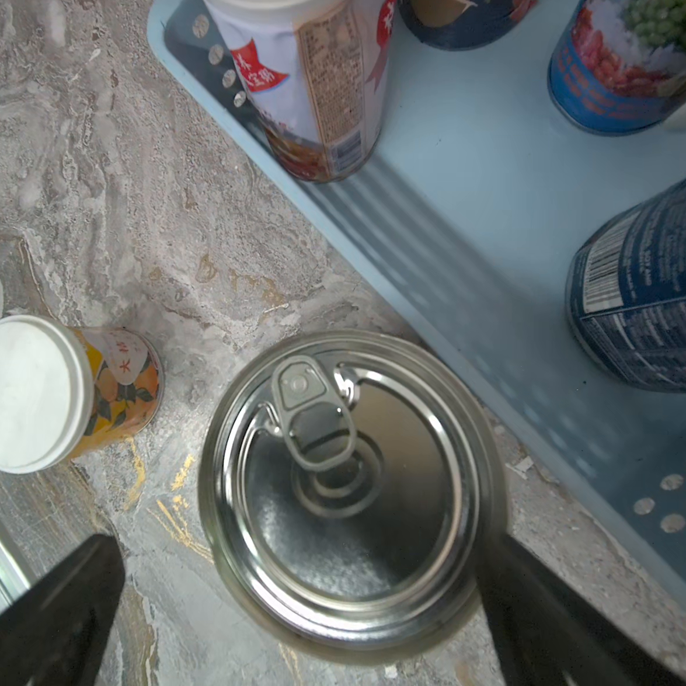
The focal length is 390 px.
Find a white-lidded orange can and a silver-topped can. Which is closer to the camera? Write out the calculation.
White-lidded orange can: at (25, 392), depth: about 17.3 cm
Silver-topped can: at (350, 495), depth: about 11.2 cm
Comparison: 11.2 < 17.3
Answer: silver-topped can
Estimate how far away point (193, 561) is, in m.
0.23
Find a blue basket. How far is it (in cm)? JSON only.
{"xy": [463, 185], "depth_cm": 21.3}
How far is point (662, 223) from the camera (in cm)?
13.6
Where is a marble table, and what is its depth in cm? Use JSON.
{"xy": [38, 167], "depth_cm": 26.8}
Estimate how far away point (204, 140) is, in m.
0.25
